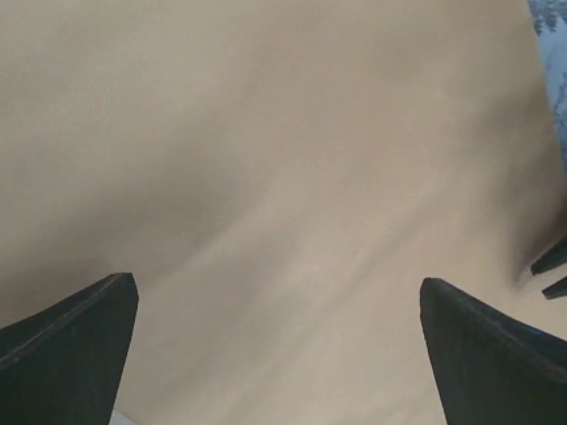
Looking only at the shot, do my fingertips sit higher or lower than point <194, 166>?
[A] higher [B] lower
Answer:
B
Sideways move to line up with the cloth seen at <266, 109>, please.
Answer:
Left by 0.4cm.
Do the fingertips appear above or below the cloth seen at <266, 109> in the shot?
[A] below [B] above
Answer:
A
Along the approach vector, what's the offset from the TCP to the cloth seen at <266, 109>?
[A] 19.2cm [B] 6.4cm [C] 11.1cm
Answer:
B
